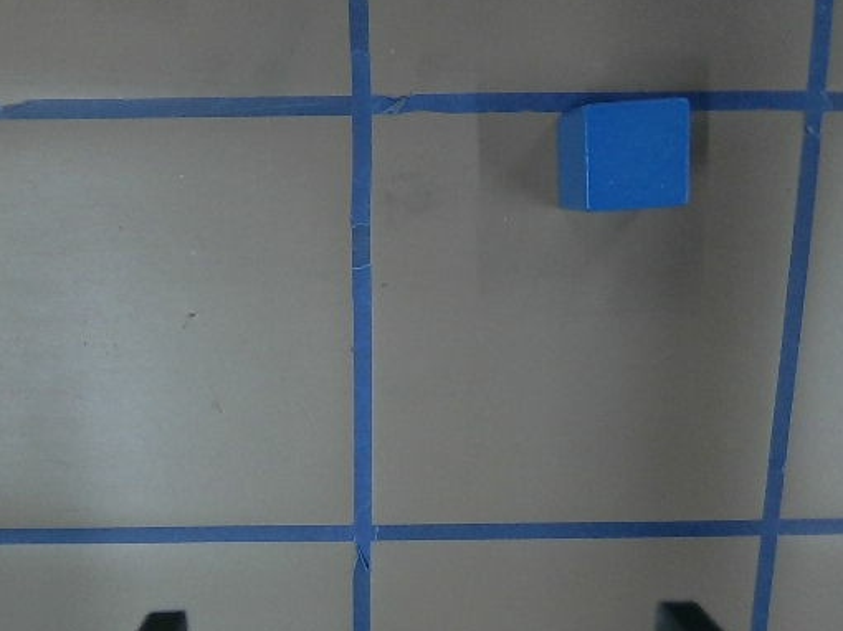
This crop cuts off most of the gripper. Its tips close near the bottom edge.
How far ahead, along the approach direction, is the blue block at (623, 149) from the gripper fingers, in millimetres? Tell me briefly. The blue block at (623, 149): 209 mm.
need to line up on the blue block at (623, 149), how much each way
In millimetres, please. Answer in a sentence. 110 mm right and 132 mm up should do it.
